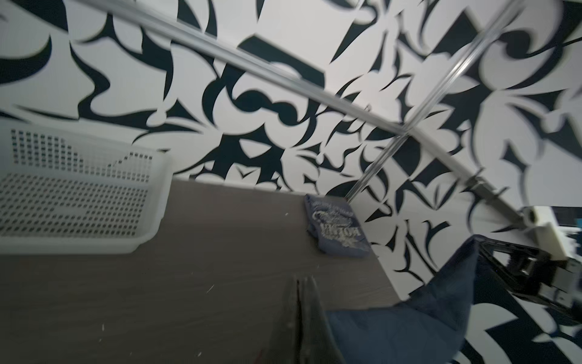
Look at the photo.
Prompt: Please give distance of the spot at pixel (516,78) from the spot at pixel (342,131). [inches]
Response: Approximately 21.4in.

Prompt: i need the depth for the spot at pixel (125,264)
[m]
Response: Around 0.450m.

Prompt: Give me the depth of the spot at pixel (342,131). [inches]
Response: Somewhere near 31.7in.

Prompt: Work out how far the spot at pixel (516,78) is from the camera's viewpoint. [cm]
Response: 62.7cm or so.

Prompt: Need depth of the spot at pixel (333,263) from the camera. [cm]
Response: I'd estimate 73.4cm.

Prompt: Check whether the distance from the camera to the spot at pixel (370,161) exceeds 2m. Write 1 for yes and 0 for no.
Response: 0

